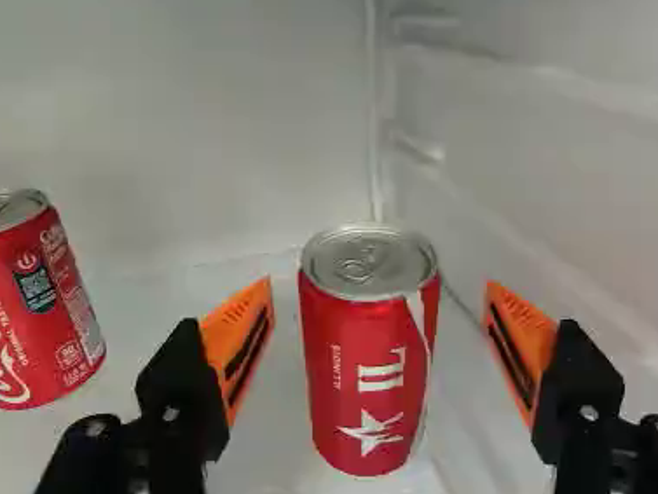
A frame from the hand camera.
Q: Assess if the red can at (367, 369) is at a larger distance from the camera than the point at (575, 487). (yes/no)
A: yes
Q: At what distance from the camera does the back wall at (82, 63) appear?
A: approx. 0.298 m
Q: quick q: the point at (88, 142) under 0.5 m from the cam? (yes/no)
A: yes
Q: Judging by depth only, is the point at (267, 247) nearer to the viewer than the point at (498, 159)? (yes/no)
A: no
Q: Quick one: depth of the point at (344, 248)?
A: approx. 0.171 m
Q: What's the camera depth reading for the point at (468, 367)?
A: approx. 0.286 m
